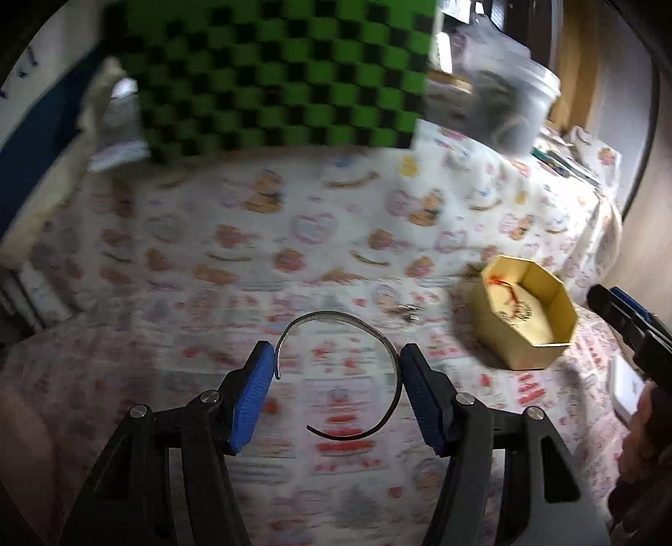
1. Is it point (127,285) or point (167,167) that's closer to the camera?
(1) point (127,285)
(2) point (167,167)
2
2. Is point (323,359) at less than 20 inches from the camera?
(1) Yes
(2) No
1
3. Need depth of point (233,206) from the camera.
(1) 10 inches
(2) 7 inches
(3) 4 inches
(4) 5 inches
2
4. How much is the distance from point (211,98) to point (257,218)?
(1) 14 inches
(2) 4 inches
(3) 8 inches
2
